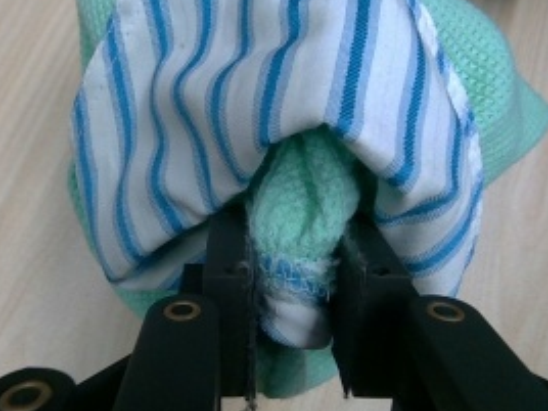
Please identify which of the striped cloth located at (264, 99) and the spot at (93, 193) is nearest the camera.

striped cloth located at (264, 99)

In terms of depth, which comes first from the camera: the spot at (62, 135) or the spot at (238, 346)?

spot at (238, 346)

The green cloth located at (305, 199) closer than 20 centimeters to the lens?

yes

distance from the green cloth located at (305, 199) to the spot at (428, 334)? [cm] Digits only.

3.5

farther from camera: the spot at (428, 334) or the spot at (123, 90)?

spot at (123, 90)

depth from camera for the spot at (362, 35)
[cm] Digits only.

7.4

